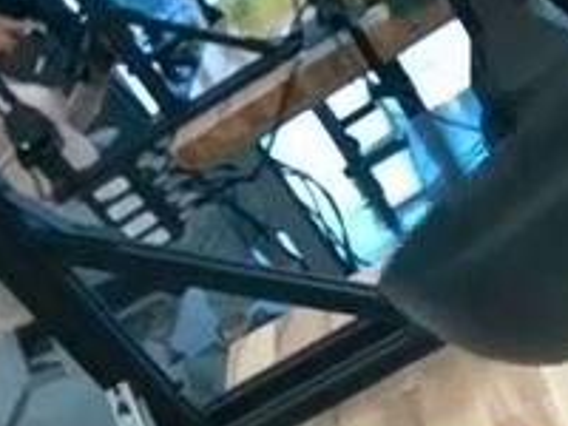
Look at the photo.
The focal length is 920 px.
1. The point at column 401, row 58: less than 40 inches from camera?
no
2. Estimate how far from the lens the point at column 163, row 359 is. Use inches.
around 28.5 inches
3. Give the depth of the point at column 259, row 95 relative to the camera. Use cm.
around 173.9 centimeters
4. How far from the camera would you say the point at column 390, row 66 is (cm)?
around 168.9 centimeters
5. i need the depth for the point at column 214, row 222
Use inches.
around 76.1 inches
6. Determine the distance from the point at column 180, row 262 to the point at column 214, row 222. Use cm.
around 126.3 centimeters
